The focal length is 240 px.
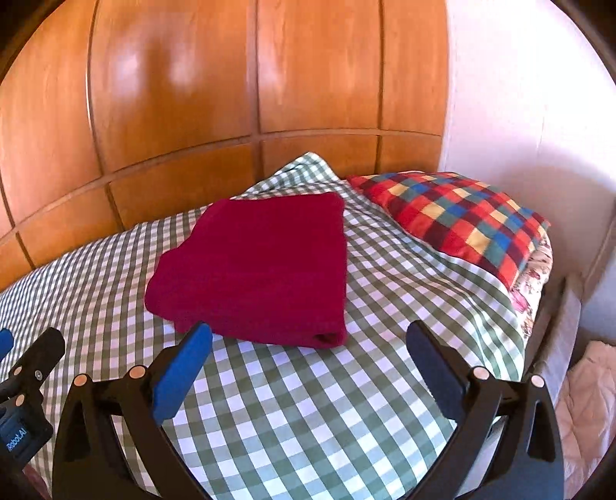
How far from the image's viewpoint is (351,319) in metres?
0.29

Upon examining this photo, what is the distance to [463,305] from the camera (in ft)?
0.88

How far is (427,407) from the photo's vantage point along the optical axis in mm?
182

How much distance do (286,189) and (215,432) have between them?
0.60 m

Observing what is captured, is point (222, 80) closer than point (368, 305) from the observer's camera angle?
No

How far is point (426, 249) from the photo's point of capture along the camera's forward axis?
39.2 cm

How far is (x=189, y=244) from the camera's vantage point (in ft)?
0.94

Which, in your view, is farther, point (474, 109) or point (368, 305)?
point (474, 109)

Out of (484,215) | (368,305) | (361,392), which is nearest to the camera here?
(361,392)

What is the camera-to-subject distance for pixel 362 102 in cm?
66.0

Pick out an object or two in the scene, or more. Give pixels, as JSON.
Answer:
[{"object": "pale cloth", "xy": [585, 404]}, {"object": "white wall", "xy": [520, 96]}]

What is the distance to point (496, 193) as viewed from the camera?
18.93 inches

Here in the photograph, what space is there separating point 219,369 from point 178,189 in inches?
20.05

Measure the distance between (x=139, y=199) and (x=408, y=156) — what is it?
965 millimetres

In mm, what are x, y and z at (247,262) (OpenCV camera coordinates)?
(-69, 6, 271)

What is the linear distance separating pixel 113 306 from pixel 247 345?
9.42 inches

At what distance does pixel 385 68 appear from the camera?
0.59m

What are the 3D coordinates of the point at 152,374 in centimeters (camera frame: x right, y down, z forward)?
(-5.6, 4.2, 6.5)
